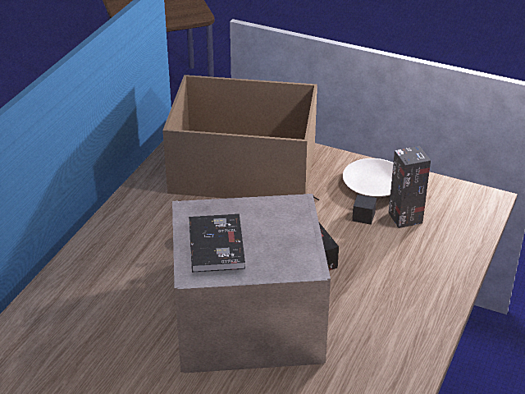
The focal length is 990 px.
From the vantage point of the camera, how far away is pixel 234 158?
2.748 meters

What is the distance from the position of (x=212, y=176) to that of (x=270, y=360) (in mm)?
676

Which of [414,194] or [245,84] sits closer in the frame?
[414,194]

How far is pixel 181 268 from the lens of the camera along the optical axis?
219.9 cm

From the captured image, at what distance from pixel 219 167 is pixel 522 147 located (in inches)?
40.11

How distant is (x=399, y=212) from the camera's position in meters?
2.697

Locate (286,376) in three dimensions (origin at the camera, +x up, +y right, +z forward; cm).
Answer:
(-41.8, 5.6, 230.2)

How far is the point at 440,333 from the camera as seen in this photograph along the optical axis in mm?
2411

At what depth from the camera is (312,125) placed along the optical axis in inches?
111.76

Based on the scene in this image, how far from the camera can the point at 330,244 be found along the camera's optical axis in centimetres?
256.0

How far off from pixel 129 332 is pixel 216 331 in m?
0.287

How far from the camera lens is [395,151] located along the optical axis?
104.24 inches

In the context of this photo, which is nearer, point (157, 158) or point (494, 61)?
point (157, 158)

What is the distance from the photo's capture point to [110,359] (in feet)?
7.688

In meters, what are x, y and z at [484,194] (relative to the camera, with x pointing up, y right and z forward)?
(0.008, 0.642, 2.854)

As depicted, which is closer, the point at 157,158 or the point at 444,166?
the point at 157,158

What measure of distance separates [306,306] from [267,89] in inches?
36.40
